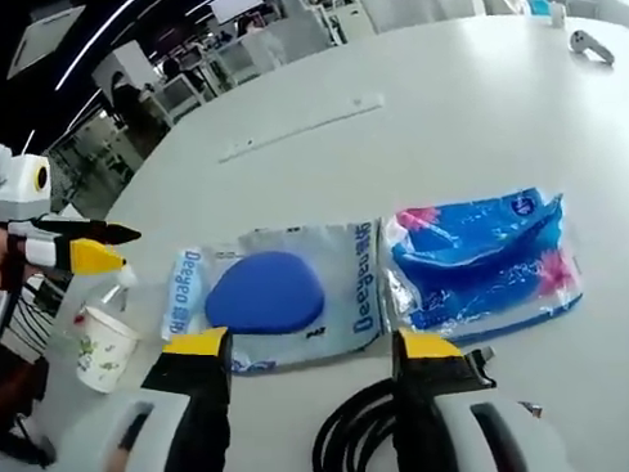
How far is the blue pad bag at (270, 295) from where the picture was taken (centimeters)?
21.6
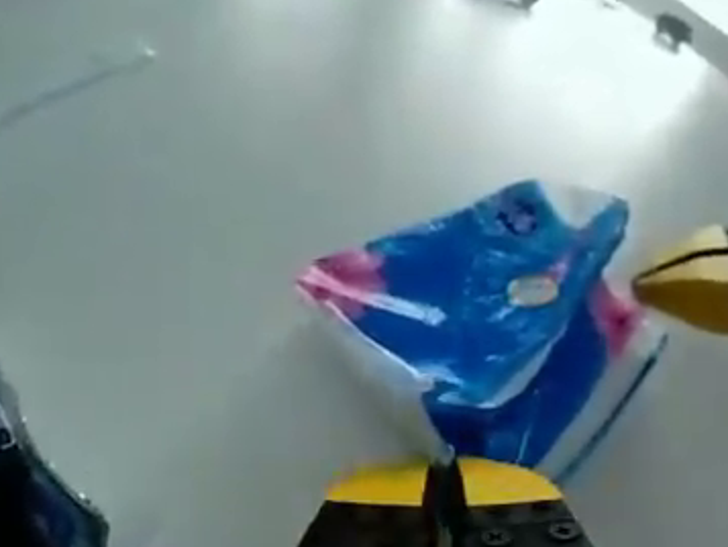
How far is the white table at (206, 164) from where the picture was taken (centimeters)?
20.3
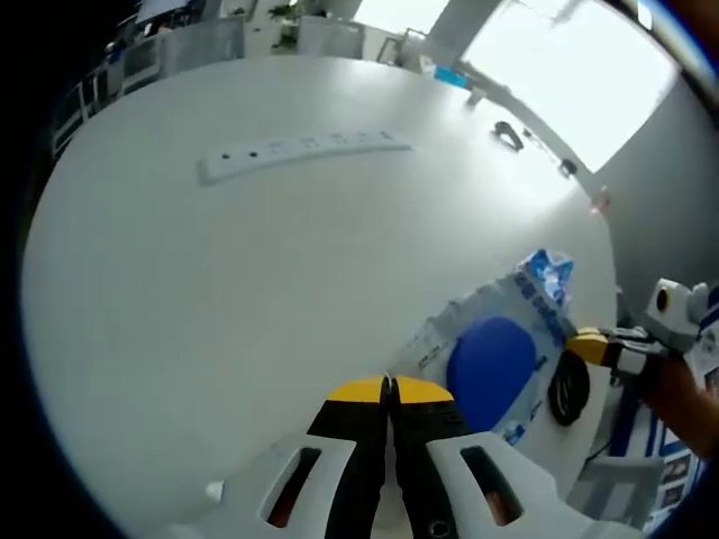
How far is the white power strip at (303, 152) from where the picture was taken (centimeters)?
24.7
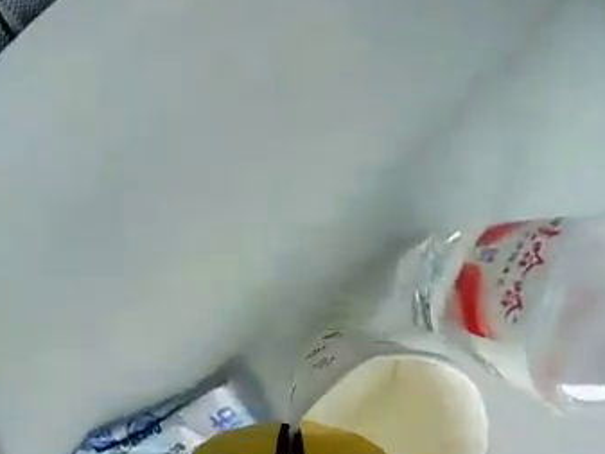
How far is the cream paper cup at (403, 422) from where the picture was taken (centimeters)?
9.7
